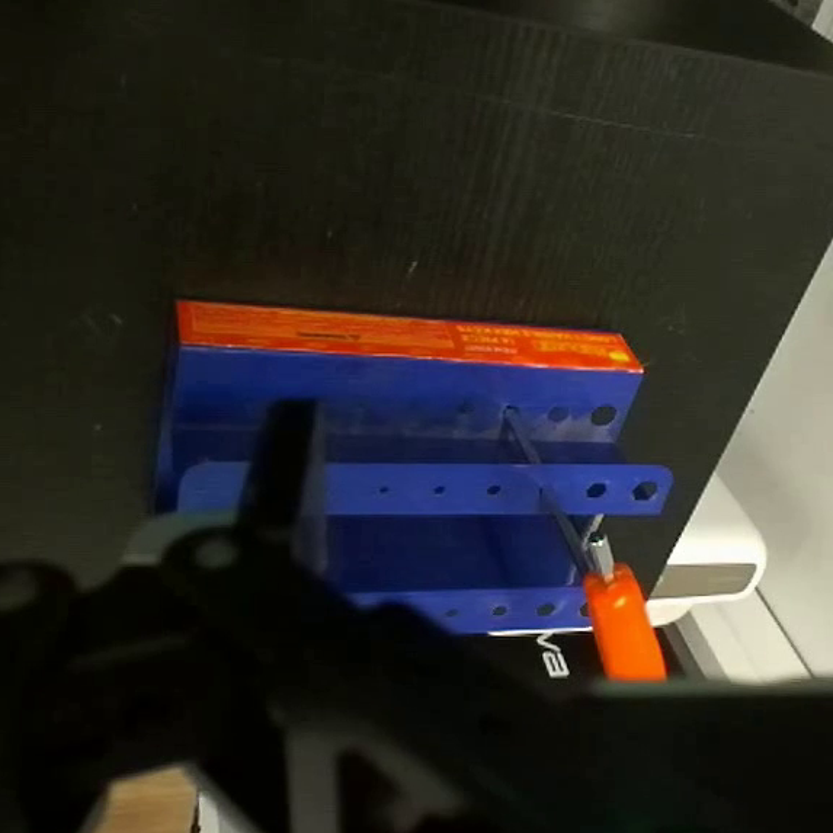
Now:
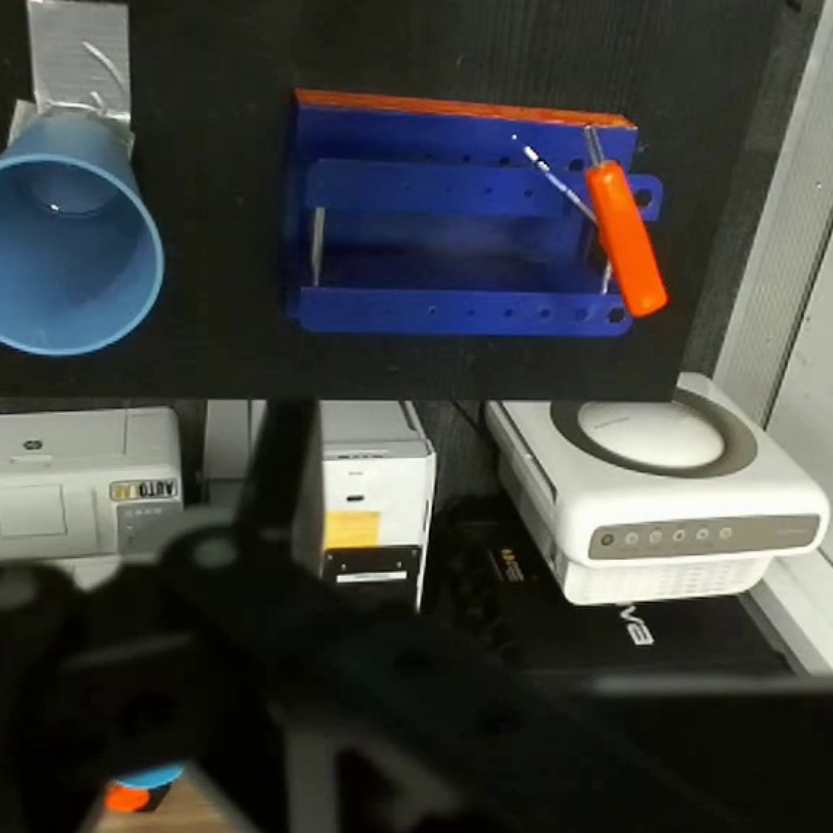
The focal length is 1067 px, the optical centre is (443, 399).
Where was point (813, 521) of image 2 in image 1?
[748, 570]
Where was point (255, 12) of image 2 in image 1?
[119, 204]
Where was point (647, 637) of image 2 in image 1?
[573, 684]
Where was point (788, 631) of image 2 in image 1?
[710, 670]
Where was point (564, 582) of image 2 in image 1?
hidden
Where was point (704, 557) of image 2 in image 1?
hidden
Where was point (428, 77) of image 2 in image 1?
[367, 290]
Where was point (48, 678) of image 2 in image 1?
on the gripper
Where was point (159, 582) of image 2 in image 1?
on the gripper
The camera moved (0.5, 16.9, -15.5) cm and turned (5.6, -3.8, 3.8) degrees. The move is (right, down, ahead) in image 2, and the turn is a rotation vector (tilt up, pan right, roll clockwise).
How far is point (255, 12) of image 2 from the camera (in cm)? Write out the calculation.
In image 1: (119, 204)
Lens distortion: small
Without the rotation = (119, 204) rotated by (-5.6, 3.8, -3.8) degrees = (190, 332)
Disparity in y = 332 - 12 = 320 px
Pixels from centre = 332 - 399 = -67 px
Depth = (focal length * move down - pixels from centre * move ahead) / disparity = (1067 * 16.9 - (-67) * (-15.5)) / 320 = (18032.3 - 1038.5) / 320 = 16993.8 / 320 = 53.1 cm
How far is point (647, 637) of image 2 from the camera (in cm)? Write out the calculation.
In image 1: (573, 684)
Lens distortion: small
Without the rotation = (573, 684) rotated by (-5.6, 3.8, -3.8) degrees = (674, 791)
Disparity in y = 791 - 637 = 154 px
Pixels from centre = 791 - 399 = 392 px
Depth = (focal length * move down - pixels from centre * move ahead) / disparity = (1067 * 16.9 - 392 * (-15.5)) / 154 = (18032.3 - (-6076)) / 154 = 24108.3 / 154 = 156.5 cm
